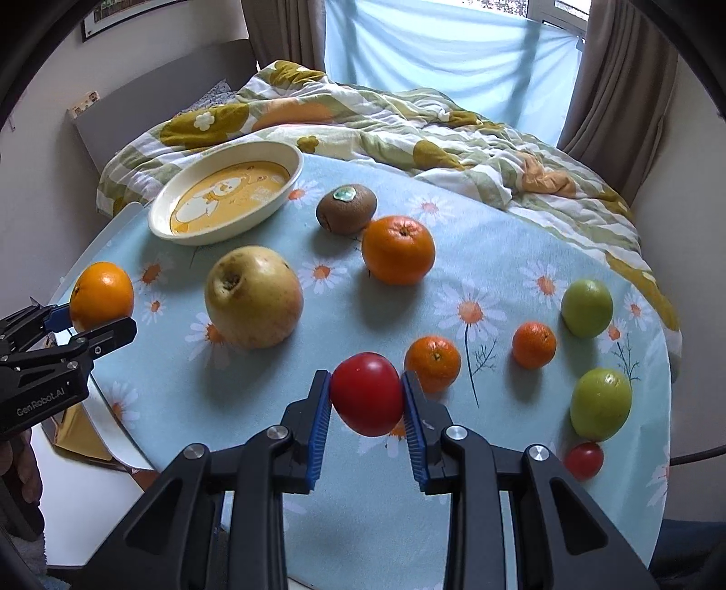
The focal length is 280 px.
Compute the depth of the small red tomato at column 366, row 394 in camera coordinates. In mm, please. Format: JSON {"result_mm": 101}
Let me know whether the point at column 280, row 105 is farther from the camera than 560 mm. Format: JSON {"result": true}
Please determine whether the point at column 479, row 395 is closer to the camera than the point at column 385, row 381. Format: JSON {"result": false}
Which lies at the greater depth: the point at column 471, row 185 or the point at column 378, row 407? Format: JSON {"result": "point at column 471, row 185"}
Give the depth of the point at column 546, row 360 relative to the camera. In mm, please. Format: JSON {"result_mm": 170}
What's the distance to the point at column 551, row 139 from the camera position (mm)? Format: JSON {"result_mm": 981}
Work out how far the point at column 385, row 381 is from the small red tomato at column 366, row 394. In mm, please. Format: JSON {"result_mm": 9}
